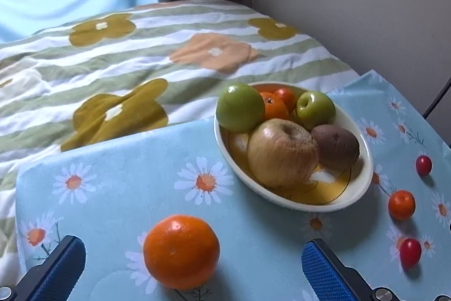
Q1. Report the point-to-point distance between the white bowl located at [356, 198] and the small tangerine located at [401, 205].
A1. 0.085 m.

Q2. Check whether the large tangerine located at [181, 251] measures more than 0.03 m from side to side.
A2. Yes.

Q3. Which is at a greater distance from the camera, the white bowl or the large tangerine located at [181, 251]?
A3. The white bowl.

